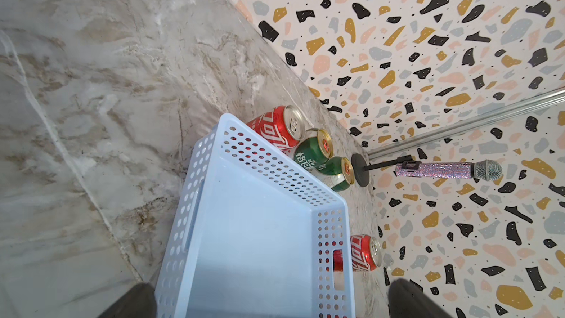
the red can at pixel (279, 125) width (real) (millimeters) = 64
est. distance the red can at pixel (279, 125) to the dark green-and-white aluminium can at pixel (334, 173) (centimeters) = 16.6
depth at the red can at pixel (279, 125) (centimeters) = 34.3
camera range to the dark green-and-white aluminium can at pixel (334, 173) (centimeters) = 45.0
